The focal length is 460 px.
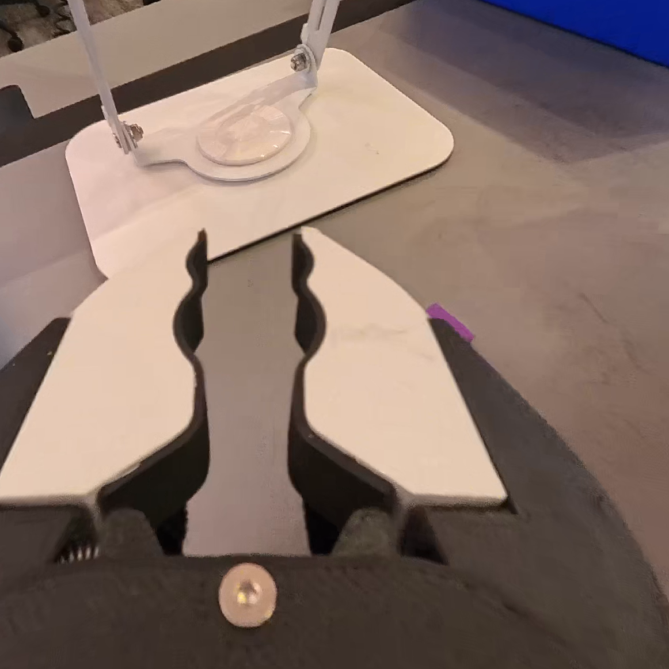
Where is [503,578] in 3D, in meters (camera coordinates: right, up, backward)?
(0.018, -0.027, -0.063)

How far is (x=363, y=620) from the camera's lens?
0.05 metres

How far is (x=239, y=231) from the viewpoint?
24.6cm

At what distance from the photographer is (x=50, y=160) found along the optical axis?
0.28m

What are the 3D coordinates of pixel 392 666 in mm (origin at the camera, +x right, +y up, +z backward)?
(4, -31, -51)

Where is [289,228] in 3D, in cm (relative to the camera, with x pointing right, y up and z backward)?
(-2.7, 6.2, -25.3)

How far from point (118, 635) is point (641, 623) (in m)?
0.06

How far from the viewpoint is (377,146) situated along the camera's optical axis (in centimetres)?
28.3

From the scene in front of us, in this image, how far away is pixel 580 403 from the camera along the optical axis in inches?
8.16

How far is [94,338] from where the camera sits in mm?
81

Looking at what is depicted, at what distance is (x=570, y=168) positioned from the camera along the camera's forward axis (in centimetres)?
27.7

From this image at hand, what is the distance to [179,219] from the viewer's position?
25.1cm

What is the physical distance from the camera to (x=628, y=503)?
7.48 inches
